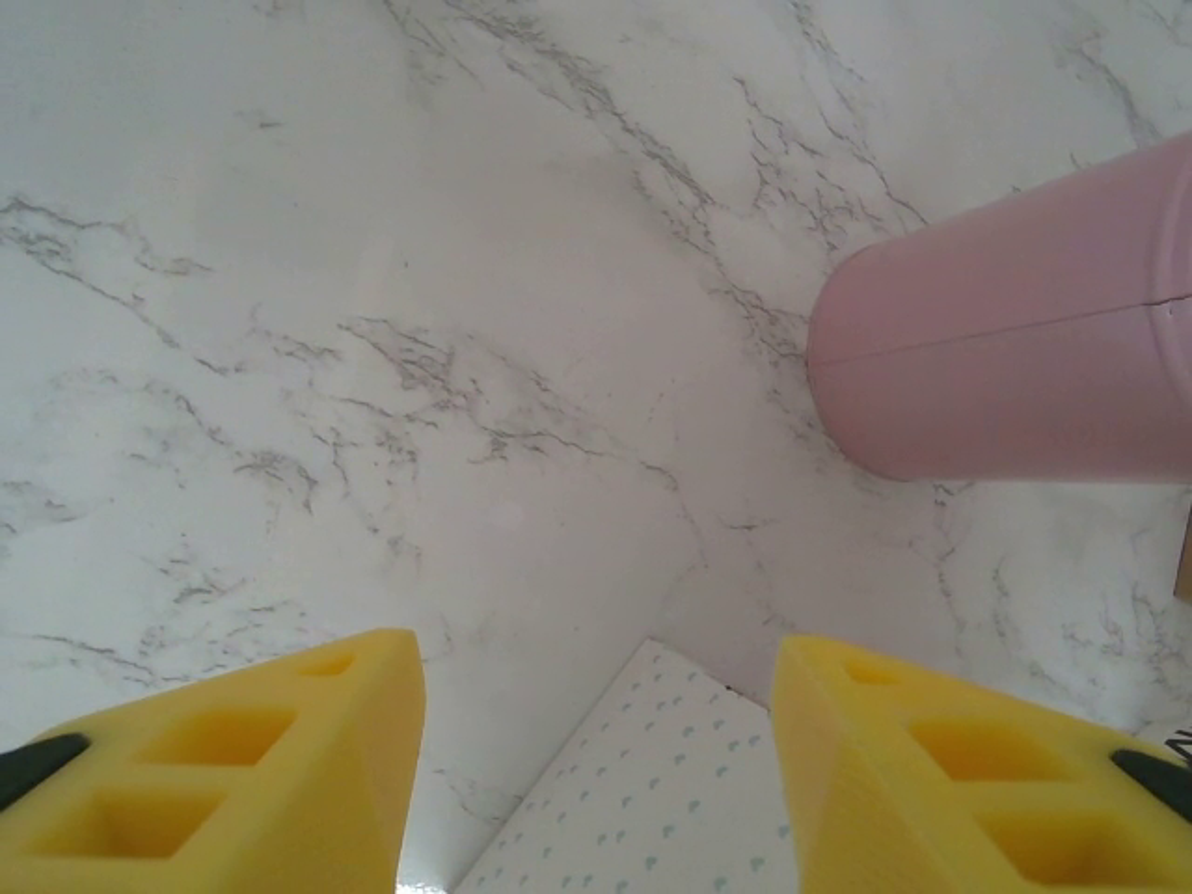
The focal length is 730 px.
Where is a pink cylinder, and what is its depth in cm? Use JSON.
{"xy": [1008, 339], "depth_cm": 21.7}
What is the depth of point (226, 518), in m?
0.221
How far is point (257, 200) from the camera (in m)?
0.226
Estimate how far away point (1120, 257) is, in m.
0.186
